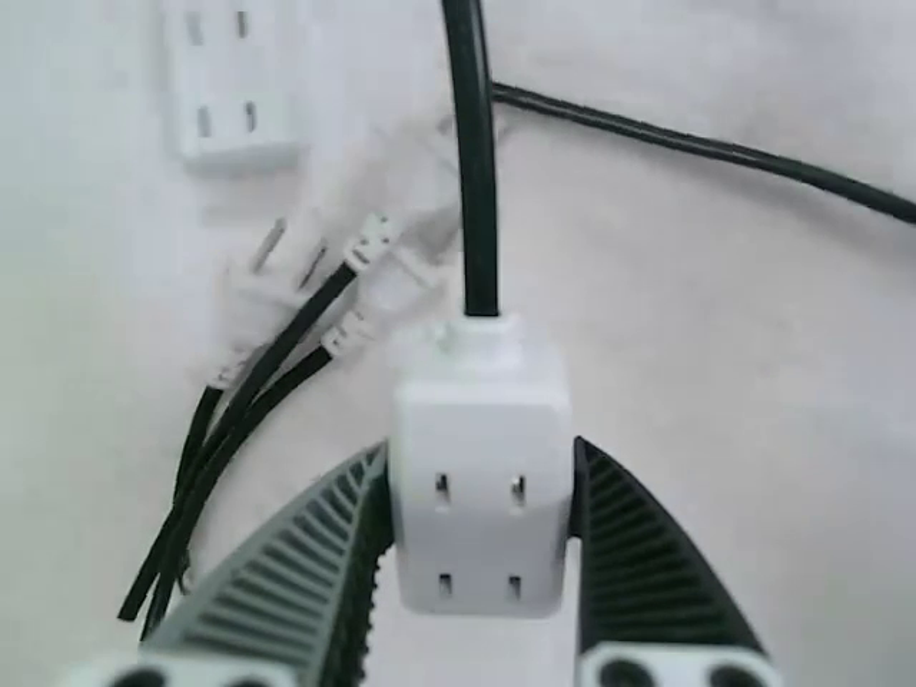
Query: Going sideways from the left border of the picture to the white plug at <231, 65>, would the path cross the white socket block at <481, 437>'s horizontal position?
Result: no
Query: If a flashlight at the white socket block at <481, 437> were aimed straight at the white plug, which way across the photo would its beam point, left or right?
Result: left
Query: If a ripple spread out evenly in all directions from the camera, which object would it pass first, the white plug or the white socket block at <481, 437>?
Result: the white socket block
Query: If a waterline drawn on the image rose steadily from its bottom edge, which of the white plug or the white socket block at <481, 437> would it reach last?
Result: the white plug
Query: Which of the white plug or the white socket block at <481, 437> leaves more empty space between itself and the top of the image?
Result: the white socket block
